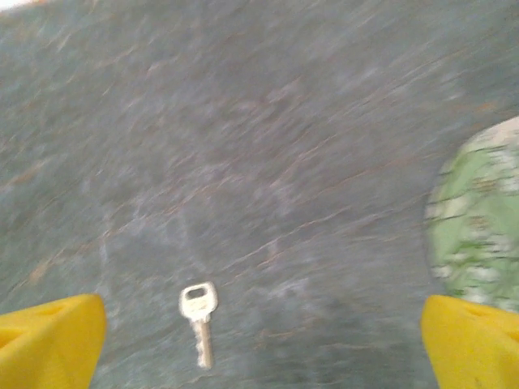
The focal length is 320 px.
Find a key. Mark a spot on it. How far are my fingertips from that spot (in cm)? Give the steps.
Where the fingertips would meet: pixel (264, 311), depth: about 9.3 cm
Key: pixel (199, 320), depth: about 21.2 cm
Ahead = object depth - fingertip depth = 21.2 - 9.3 = 11.9 cm
Right of the fingertips: about -4.3 cm
Down from the fingertips: about 5.1 cm
Straight-line distance = sqrt(ahead^2 + right^2 + down^2) = sqrt(11.9^2 + (-4.3)^2 + 5.1^2) = 13.6 cm
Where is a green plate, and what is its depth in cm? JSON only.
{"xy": [478, 235], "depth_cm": 18.9}
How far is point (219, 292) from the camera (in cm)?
21.6
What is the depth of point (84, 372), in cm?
8.5
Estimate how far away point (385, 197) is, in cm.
21.3
